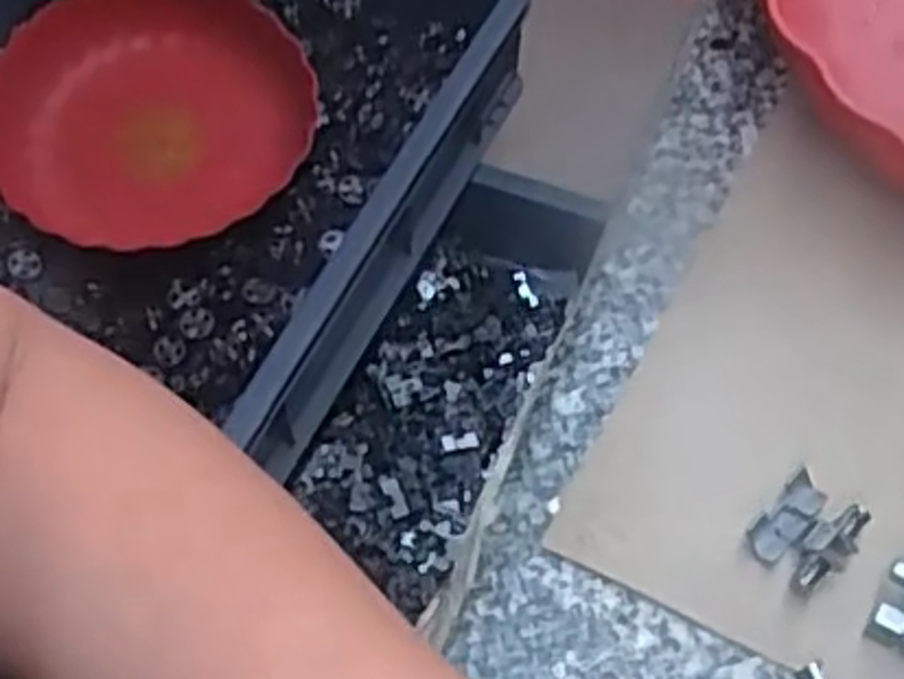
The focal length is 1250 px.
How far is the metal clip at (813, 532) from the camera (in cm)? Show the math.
Endpoints: (860, 505), (789, 591)
Real size ≈ 3.2 cm
Size in the image = √((860 - 789)² + (591 - 505)²) = 112 px
Depth = focal length × real size / size in the image = 1250 × 3.2 / 112 = 35.7 cm
